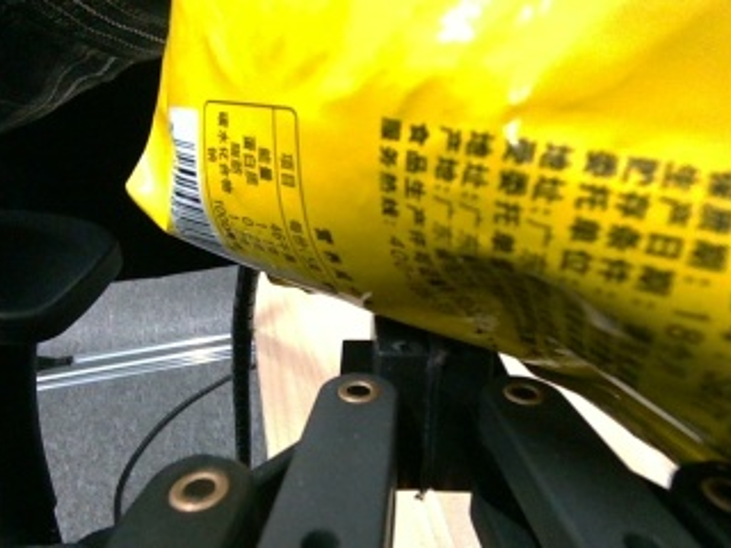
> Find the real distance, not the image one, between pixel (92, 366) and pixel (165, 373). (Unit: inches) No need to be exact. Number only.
7
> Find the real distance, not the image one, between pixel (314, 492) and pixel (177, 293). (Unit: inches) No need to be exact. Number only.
55
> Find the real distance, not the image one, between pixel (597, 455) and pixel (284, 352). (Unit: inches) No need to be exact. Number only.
8
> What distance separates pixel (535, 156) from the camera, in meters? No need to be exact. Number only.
0.06
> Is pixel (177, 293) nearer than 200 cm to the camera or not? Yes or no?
Yes
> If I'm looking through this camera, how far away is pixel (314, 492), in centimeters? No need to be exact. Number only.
5
